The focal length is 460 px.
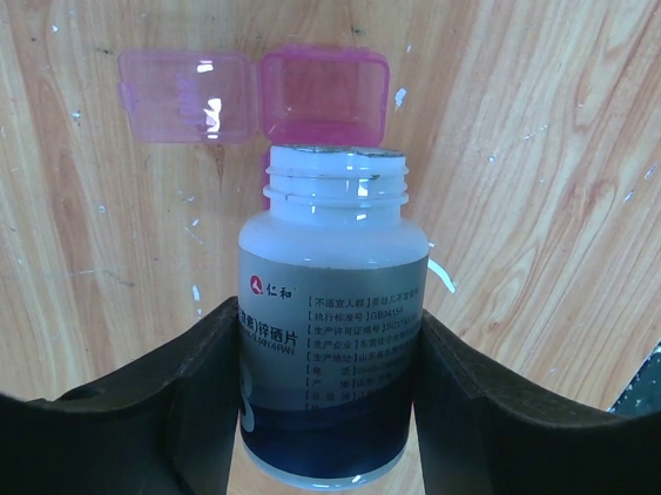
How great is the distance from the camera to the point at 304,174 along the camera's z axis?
0.104 meters

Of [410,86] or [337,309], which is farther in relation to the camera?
[410,86]

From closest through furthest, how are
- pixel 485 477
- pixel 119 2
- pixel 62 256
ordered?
pixel 485 477 → pixel 119 2 → pixel 62 256

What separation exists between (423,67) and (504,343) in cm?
13.0

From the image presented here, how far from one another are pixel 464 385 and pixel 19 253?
0.211 meters

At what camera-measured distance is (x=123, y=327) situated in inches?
9.02

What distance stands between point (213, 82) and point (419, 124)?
0.234 ft

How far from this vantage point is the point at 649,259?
182 mm

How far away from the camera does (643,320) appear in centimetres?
19.8

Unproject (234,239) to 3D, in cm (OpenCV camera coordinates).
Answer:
(-4.1, -0.3, 19.5)

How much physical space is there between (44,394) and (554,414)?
0.288 meters

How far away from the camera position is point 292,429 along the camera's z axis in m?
0.111

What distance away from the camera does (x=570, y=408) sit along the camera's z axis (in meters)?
0.071

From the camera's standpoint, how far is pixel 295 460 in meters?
0.113

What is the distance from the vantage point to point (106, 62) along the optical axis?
160 millimetres

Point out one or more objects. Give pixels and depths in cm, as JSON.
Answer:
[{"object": "small white plastic pill bottle", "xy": [332, 249], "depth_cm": 10.2}, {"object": "wooden table", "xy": [559, 202], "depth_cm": 17.2}, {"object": "translucent magenta-pink plastic container", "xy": [324, 90], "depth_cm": 15.5}]

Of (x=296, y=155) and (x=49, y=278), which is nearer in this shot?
(x=296, y=155)

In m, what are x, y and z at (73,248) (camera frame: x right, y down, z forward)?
(-0.116, 0.000, 0.205)
